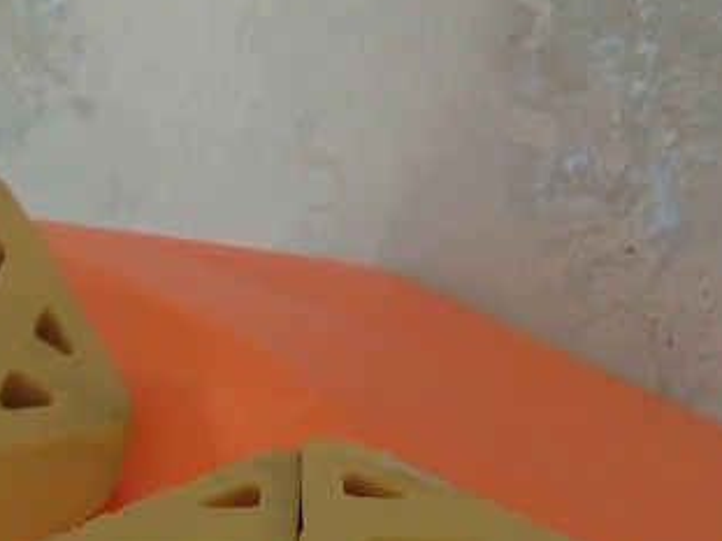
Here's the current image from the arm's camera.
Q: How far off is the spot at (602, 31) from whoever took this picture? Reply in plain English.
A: Looking through the camera, the spot at (602, 31) is about 24.4 centimetres away.
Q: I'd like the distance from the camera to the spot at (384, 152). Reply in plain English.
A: The spot at (384, 152) has a depth from the camera of 28.8 centimetres.
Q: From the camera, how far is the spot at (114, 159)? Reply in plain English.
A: Relative to the camera, the spot at (114, 159) sits at a depth of 37.7 centimetres.
